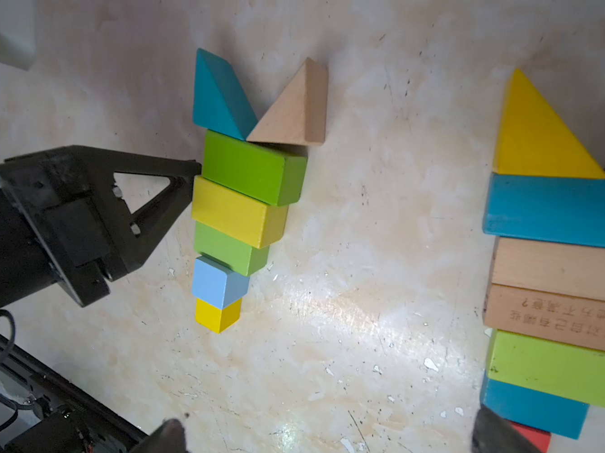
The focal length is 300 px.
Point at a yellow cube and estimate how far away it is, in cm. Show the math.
Location: (227, 211)
Edges: (192, 200), (283, 230)
Size in the image = √((283 - 192)² + (230 - 200)²) = 96 px
Real size ≈ 6.5 cm
Distance = focal length × real size / size in the image = 300 × 6.5 / 96 = 20.3 cm
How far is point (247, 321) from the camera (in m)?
0.261
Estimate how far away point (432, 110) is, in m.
0.171
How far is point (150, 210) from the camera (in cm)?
20.6
